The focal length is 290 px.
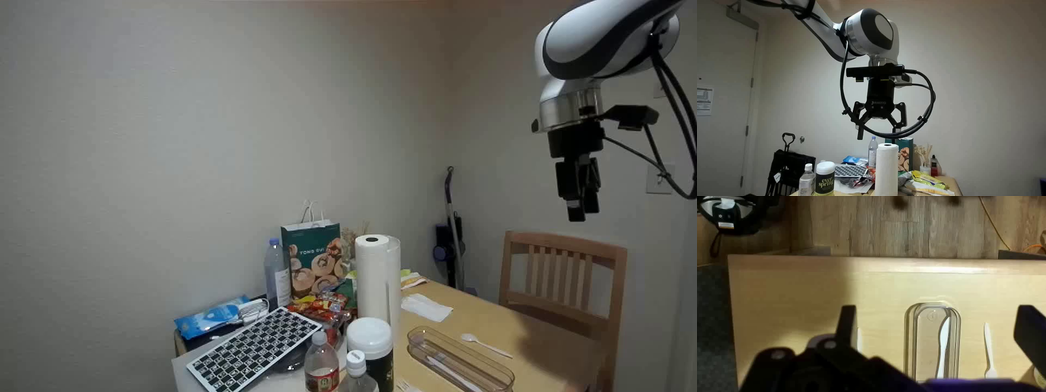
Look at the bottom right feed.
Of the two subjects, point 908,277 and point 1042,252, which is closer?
point 908,277

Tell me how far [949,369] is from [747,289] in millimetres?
423

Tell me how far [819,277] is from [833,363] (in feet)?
1.53

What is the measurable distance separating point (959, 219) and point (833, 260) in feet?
2.88

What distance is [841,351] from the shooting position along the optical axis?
11.3 centimetres

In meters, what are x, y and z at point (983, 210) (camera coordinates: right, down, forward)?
(0.487, -0.367, 1.252)

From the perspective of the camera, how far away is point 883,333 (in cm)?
57.9

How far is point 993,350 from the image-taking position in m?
0.58

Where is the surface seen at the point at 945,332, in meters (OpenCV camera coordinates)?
(0.144, 0.076, 0.571)

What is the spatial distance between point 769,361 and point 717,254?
1395 millimetres

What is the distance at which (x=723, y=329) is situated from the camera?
35.55 inches

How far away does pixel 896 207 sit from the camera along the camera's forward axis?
1257mm

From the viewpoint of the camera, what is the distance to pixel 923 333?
1.888 ft

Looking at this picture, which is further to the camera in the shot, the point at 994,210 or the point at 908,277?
the point at 994,210

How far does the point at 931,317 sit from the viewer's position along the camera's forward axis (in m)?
0.57

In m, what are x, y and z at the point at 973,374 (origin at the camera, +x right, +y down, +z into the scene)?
(0.210, 0.164, 0.597)

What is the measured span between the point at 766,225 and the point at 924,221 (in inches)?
26.63

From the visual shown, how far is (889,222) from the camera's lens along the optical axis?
1.27m

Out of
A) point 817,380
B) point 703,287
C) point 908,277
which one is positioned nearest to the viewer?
point 817,380

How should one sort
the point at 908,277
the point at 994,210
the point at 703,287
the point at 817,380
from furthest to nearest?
the point at 994,210
the point at 703,287
the point at 908,277
the point at 817,380

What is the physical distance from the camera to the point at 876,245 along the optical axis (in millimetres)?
1292

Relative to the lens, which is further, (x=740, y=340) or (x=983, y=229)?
(x=983, y=229)

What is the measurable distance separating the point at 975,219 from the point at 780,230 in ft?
2.79
